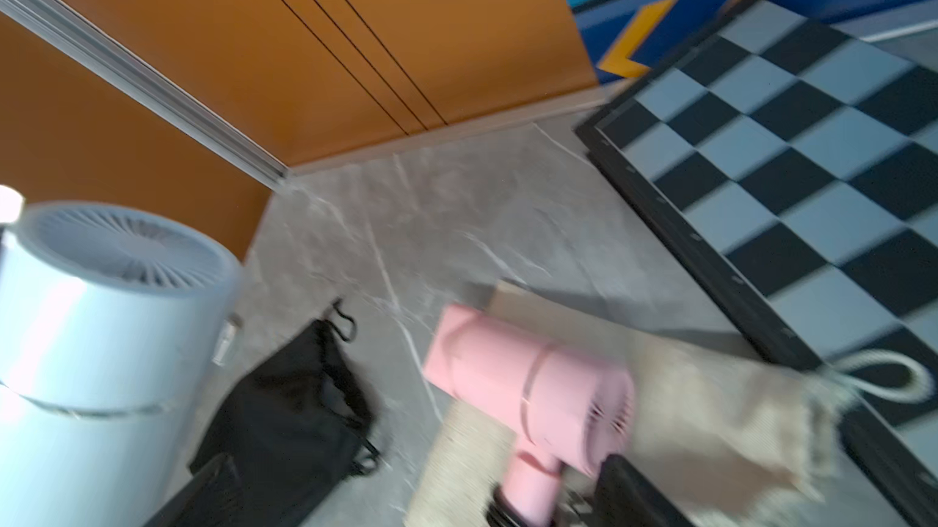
### I want to know the distance between the gripper fingertips and the pink hair dryer at column 527, row 380. Use inches.
7.3 in from the fingertips.

